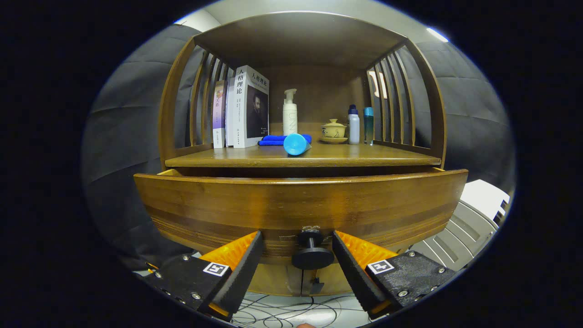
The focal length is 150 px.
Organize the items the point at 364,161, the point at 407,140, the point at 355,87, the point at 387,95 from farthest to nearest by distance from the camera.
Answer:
1. the point at 355,87
2. the point at 387,95
3. the point at 407,140
4. the point at 364,161

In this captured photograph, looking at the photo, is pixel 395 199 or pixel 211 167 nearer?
pixel 395 199

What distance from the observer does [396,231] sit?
0.142 meters

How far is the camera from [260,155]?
23.3 centimetres

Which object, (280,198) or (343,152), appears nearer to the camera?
(280,198)

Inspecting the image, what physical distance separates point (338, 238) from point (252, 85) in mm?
435

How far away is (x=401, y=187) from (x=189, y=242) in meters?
0.290

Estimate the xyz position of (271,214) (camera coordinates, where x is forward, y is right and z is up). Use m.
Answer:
(0.137, -0.024, -0.049)

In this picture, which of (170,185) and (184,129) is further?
(184,129)

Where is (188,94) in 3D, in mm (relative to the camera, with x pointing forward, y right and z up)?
(644, -687, 555)

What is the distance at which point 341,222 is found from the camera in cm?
13.8

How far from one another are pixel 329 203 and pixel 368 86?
57.2cm

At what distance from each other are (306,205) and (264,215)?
0.043 meters

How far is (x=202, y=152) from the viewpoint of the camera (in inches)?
12.00

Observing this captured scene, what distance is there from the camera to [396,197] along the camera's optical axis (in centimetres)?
13.0

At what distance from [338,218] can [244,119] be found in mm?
329

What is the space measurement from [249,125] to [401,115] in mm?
413

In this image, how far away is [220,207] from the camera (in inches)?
5.39

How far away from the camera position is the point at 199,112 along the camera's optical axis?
305mm

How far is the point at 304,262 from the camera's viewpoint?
0.111m

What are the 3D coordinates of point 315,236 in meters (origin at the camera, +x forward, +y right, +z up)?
(0.135, 0.020, -0.077)

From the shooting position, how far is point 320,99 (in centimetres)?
49.1

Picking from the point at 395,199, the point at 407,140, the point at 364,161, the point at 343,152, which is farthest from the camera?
the point at 407,140
